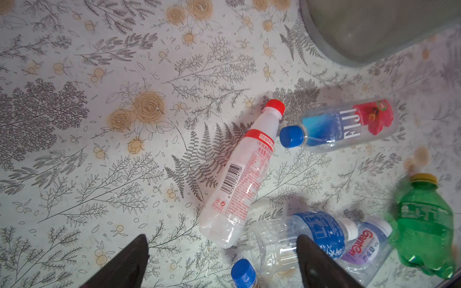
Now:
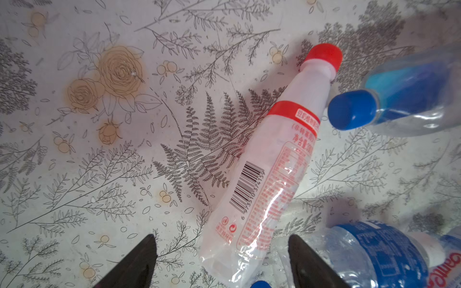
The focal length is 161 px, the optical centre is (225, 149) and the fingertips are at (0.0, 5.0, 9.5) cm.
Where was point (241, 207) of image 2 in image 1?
[228, 190]
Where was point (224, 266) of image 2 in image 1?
[216, 232]
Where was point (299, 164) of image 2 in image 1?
[262, 164]
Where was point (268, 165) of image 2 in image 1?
[243, 164]
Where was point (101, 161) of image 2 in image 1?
[126, 166]
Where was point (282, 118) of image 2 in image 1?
[251, 138]
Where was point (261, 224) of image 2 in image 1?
[240, 201]
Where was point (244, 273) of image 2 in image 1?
[231, 234]
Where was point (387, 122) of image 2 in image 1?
[317, 146]
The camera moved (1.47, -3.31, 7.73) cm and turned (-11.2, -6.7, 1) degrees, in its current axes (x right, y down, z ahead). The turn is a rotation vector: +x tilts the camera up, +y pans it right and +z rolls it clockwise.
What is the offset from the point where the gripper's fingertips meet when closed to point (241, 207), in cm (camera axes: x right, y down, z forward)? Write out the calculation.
Same point in image 1: (228, 190)
Lens distortion: small
With the camera's turn undone = (228, 190) rotated by (11.2, 6.7, -1) degrees = (247, 158)
Shift in y = 158 - 207 = -49 px
Pixels from centre = 158 - 149 = 9 px
Depth = (focal length * move down - pixels from centre * move ahead) / shift = (161 * (-3.31) - 9 * 7.73) / (-49) = (-532.91 - 69.57) / (-49) = -602.48 / (-49) = 12.3 cm
Right of the camera ~ 1.3 cm
Down from the camera ~ 4.2 cm
From the fingertips = (right, down, depth) - fingertips = (1.3, 4.2, 12.3) - (0.0, 5.0, 9.5) = (1.3, -0.8, 2.8) cm
Would the fingertips close on that exact spot? no
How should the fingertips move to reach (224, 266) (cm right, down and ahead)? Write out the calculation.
Same point in image 1: (216, 232)
Lens distortion: small
With the camera's turn undone = (216, 232) rotated by (11.2, 6.7, -1) degrees = (236, 195)
Shift in y = 195 - 266 = -71 px
Pixels from centre = 195 - 149 = 46 px
Depth = (focal length * move down - pixels from centre * move ahead) / shift = (161 * (-3.31) - 46 * 7.73) / (-71) = (-532.91 - 355.58) / (-71) = -888.49 / (-71) = 12.5 cm
Right of the camera ~ 0.0 cm
Down from the camera ~ 8.5 cm
From the fingertips = (right, down, depth) - fingertips = (0.0, 8.5, 12.5) - (0.0, 5.0, 9.5) = (0.0, 3.5, 3.0) cm
Would the fingertips close on that exact spot? no
